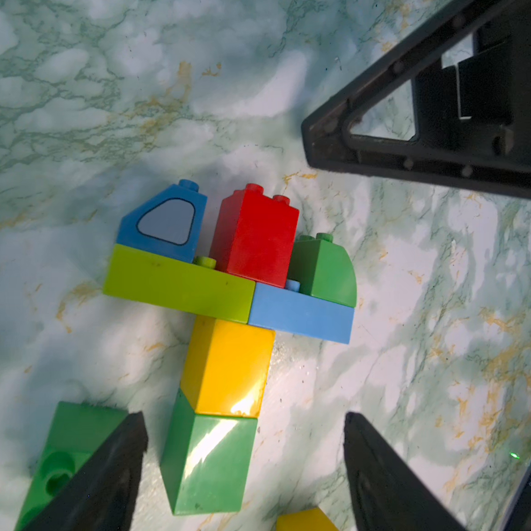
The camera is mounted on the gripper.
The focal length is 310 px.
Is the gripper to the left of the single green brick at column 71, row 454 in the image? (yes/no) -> no
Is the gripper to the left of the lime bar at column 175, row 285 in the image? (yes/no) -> no
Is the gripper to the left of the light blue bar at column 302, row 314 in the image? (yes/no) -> yes
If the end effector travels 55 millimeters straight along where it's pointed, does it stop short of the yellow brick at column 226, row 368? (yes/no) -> no
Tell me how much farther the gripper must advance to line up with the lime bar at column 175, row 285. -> Estimated 5.0 centimeters.
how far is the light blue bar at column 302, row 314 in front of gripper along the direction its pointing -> Around 6.7 centimeters to go.
